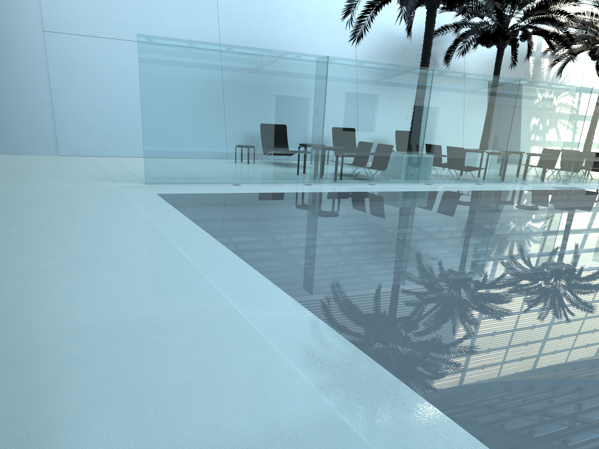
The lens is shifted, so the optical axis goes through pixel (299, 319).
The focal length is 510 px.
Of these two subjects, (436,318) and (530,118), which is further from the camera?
(530,118)

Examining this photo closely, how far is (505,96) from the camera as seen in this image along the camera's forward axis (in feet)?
43.4

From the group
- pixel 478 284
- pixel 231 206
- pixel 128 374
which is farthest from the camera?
pixel 231 206

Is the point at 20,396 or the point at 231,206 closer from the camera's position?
the point at 20,396

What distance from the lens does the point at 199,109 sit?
33.2 feet

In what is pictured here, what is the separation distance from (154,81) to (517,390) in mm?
9109

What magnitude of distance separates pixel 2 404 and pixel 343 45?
60.7 ft

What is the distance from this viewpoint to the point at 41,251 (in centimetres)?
517

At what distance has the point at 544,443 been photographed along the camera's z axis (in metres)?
2.56

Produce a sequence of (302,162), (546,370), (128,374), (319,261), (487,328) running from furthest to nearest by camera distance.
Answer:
(302,162) → (319,261) → (487,328) → (546,370) → (128,374)

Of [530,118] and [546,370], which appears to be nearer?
[546,370]

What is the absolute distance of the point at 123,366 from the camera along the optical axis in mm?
2981

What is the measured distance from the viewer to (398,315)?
4152 mm

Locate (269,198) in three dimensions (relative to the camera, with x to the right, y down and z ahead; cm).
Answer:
(-57, -227, 959)

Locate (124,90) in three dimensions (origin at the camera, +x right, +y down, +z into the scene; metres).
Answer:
(-5.16, -6.74, 15.03)

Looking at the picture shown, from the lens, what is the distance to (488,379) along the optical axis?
10.4 feet

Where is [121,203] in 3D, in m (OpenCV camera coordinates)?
(-2.78, -1.81, 7.97)

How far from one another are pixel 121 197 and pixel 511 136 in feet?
34.7

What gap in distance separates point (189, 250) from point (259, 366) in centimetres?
291

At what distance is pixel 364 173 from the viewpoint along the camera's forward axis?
482 inches

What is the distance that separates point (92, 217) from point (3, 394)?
475cm

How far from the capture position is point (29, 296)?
398 cm

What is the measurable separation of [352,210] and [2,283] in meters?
5.92
